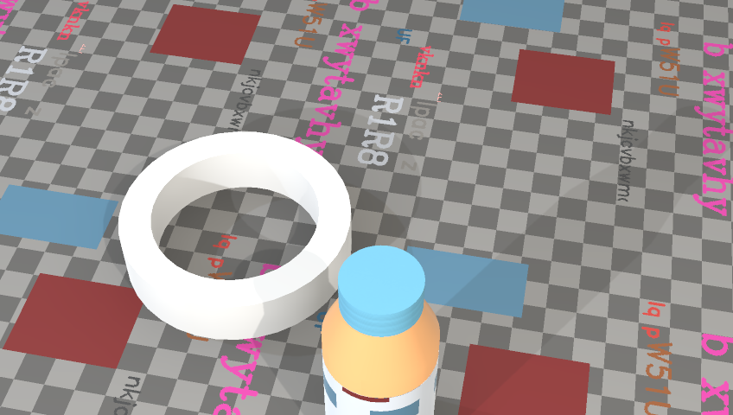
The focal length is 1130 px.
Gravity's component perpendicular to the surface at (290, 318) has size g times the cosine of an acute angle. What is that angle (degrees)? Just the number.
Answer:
90
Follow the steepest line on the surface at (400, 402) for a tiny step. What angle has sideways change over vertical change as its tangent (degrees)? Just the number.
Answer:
0
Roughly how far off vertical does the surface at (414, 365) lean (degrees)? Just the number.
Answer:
23
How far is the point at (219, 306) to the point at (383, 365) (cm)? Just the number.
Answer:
10.8
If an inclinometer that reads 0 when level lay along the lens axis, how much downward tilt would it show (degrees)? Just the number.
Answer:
49
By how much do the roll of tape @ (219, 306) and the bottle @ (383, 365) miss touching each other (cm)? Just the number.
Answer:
4.3
